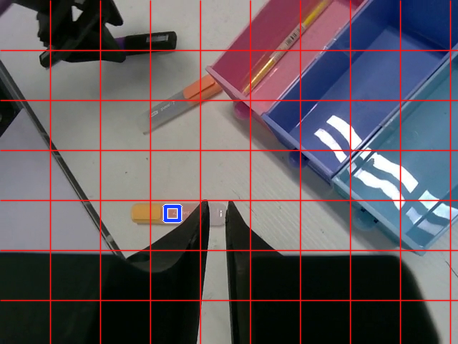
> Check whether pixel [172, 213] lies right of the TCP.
no
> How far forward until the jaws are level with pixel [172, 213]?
0.08 metres.
